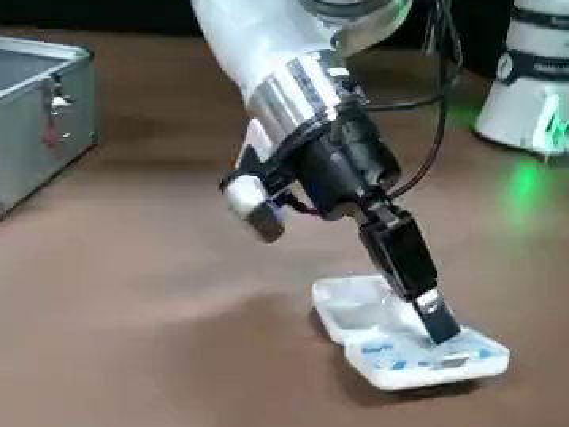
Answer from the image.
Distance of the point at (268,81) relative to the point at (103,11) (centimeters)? approximately 110.7 cm
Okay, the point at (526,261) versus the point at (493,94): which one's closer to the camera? the point at (526,261)
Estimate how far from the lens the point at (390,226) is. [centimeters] approximately 41.9 cm
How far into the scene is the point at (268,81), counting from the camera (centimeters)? approximately 44.4 cm
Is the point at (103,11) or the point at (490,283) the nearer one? the point at (490,283)
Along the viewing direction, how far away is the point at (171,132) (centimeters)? approximately 88.8 cm
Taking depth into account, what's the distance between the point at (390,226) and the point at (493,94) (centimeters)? approximately 65.2 cm
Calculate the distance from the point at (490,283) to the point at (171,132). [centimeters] approximately 49.9 cm
